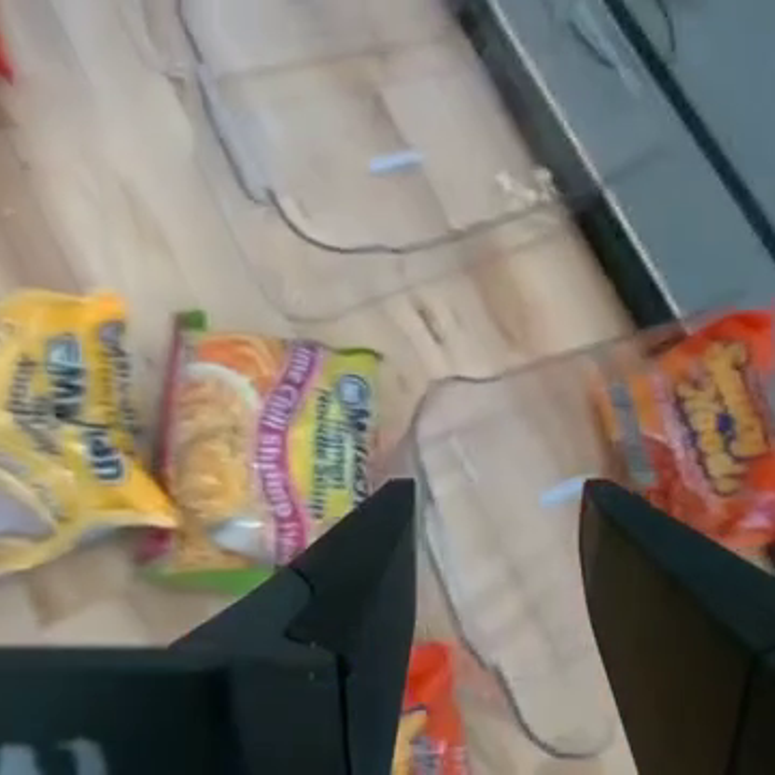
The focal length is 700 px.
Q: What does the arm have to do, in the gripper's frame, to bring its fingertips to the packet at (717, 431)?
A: right 0.152 meters / down 0.108 meters / forward 0.277 meters
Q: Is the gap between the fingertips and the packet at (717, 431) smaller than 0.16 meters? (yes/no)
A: no
